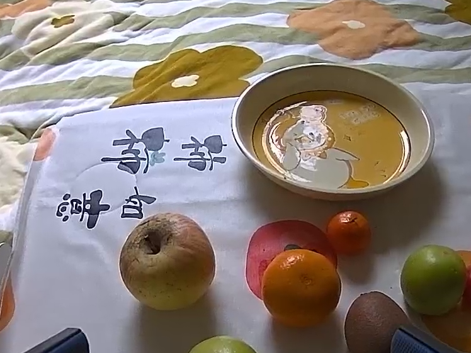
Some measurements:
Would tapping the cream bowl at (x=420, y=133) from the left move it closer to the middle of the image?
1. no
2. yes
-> 1
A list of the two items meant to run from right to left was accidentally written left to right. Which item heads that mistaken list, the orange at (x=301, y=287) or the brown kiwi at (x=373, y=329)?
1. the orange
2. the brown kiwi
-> 1
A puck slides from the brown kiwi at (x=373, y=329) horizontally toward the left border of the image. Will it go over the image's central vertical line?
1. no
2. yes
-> 2
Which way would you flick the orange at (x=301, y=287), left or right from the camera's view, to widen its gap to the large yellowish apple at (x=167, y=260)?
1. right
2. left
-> 1
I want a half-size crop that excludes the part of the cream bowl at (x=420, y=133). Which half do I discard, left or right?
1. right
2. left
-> 1
